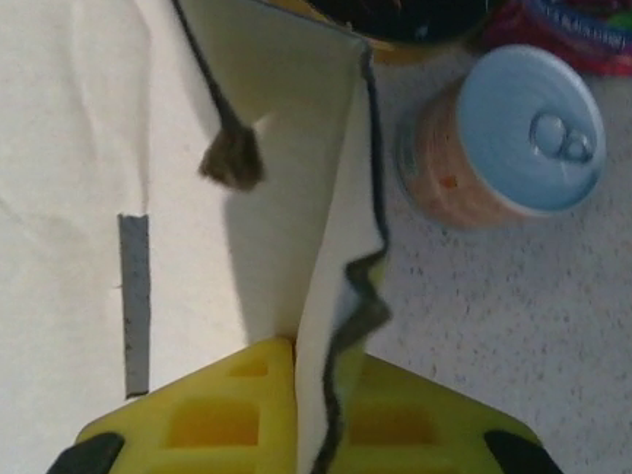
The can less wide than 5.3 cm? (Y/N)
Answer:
N
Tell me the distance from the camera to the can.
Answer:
~24.1 cm
